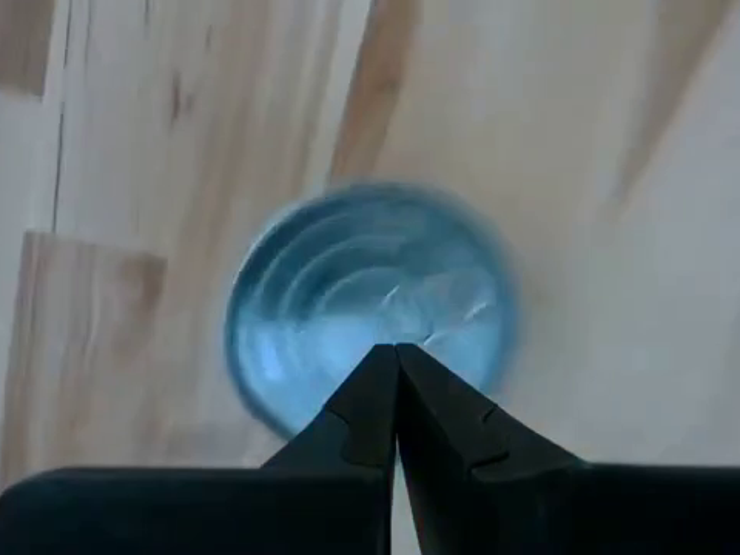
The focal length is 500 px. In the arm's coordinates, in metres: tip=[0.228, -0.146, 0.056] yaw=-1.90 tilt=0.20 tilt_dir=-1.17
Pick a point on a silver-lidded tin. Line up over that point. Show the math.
Silver-lidded tin: at (375, 269)
Spot straight below the gripper: (353, 297)
Error right in the image: about 0.007 m
Error up in the image: about 0.010 m
Image right, in the arm's axes = (cos(yaw), sin(yaw)) = (cos(-1.90), sin(-1.90)) = (-0.323, -0.946)
Image up, in the arm's axes = (-sin(yaw), cos(yaw)) = (0.946, -0.323)
Move = error right * image right + error up * image up = 0.007 * (-0.323, -0.946) + 0.010 * (0.946, -0.323) = (0.007, -0.010) m
New position = tip + move = (0.228, -0.146) + (0.007, -0.010) = (0.235, -0.156) m
Distance to move = sqrt(0.007^2 + (-0.010)^2) = 0.012 m
Lined up already (within 0.02 m)? 0.012 < 0.02, so yes
